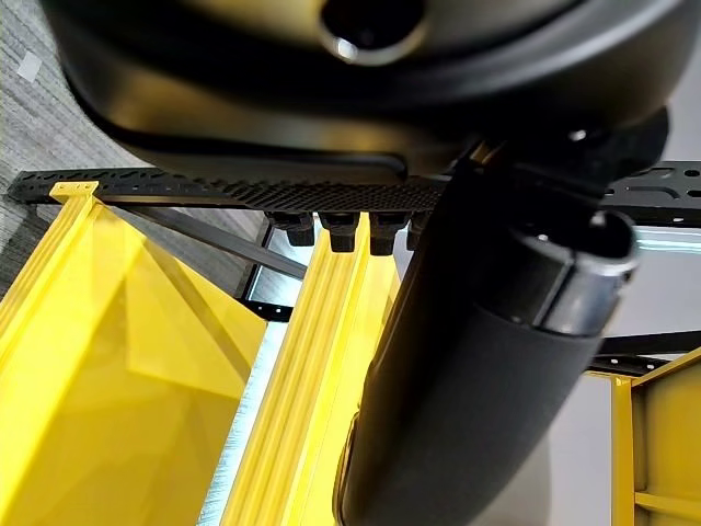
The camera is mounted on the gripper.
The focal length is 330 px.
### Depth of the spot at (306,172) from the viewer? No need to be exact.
6 cm

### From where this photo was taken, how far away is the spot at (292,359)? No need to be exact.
26 cm

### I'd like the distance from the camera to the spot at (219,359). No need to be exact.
67 cm

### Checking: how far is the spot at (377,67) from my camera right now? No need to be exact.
4 cm

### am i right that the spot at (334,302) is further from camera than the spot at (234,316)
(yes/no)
no

